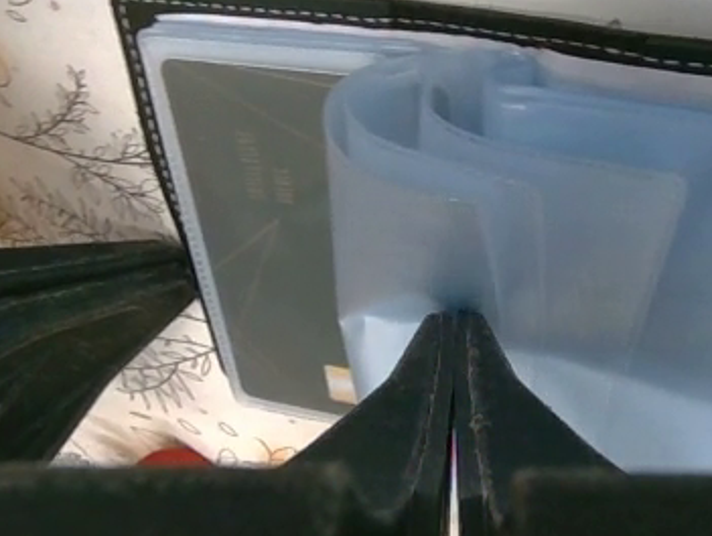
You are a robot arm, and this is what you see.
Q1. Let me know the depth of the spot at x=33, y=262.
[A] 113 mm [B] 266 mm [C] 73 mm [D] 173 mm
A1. [D] 173 mm

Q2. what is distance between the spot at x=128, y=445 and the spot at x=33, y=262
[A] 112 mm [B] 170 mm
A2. [A] 112 mm

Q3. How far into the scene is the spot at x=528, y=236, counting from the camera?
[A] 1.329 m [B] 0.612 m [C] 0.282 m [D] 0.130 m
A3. [D] 0.130 m

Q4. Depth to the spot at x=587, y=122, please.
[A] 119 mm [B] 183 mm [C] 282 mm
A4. [A] 119 mm

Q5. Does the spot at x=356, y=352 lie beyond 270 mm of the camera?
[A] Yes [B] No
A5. [B] No

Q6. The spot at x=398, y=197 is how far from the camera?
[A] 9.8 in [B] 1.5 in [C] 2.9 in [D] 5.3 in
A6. [D] 5.3 in

